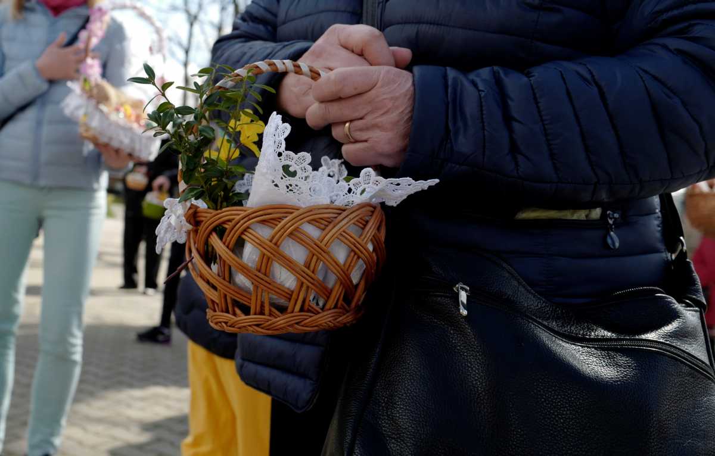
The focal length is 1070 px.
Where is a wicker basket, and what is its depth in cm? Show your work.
Pixel: (306, 273)
Endpoints: (278, 333), (297, 65)
Size in the image = √((297 − 278)² + (333 − 65)²) = 269 px
True size ≈ 24.2 cm
Distance = focal length × true size / size in the image = 1070 × 24.2 / 269 = 96.3 cm
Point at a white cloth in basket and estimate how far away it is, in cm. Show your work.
Pixel: (298, 192)
Endpoints: (157, 228), (435, 179)
Size in the image = √((435 − 157)² + (228 − 179)²) = 282 px
True size ≈ 25.8 cm
Distance = focal length × true size / size in the image = 1070 × 25.8 / 282 = 97.9 cm
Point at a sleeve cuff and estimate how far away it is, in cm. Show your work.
Pixel: (426, 123)
Endpoints: (419, 178), (433, 67)
Size in the image = √((433 − 419)² + (178 − 67)²) = 112 px
True size ≈ 10.6 cm
Distance = focal length × true size / size in the image = 1070 × 10.6 / 112 = 101.3 cm
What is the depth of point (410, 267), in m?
1.03
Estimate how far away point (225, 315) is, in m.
0.97
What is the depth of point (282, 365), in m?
1.17
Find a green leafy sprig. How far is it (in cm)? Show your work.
Pixel: (206, 131)
Endpoints: (199, 71), (217, 208)
Size in the image = √((217 − 199)² + (208 − 71)²) = 138 px
True size ≈ 13.1 cm
Distance = focal length × true size / size in the image = 1070 × 13.1 / 138 = 101.6 cm
